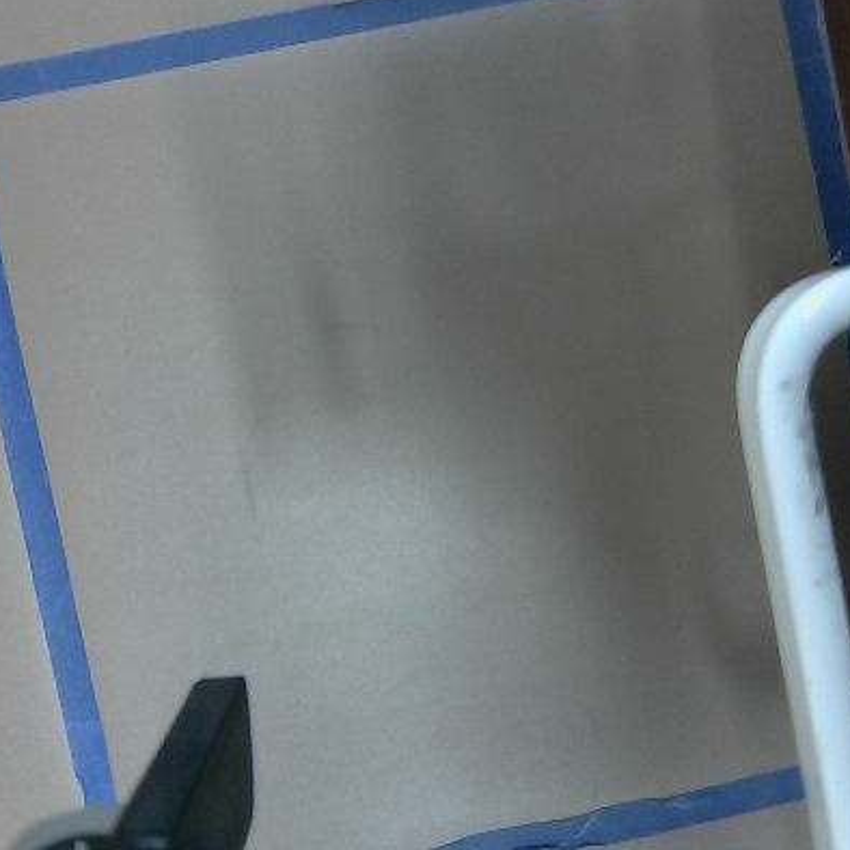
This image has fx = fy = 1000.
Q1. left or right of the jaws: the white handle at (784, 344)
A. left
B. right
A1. B. right

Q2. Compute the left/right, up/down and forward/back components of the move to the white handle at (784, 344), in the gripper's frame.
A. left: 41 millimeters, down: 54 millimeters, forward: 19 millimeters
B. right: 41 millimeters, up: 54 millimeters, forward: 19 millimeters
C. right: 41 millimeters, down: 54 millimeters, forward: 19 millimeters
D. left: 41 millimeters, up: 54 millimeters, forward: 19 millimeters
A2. B. right: 41 millimeters, up: 54 millimeters, forward: 19 millimeters

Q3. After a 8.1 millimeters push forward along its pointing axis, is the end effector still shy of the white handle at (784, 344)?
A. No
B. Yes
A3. B. Yes

